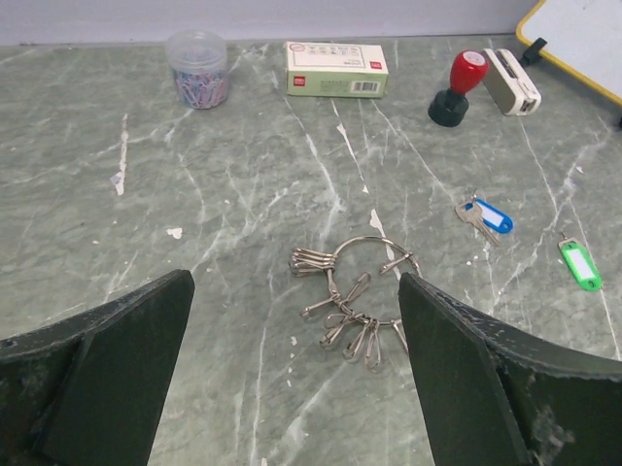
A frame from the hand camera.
After a 20 cm push forward along its pointing axis, is the end effector still shy of the pale green box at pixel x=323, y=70? Reply YES or NO.
Answer:
YES
How big is the gap between the gripper tips and the green key?
Answer:
I'd put it at 32.3 cm.
How far left or right should I steer the arm to line up with the pale green box?
Answer:
0.9 cm to the right to line up with the pale green box.
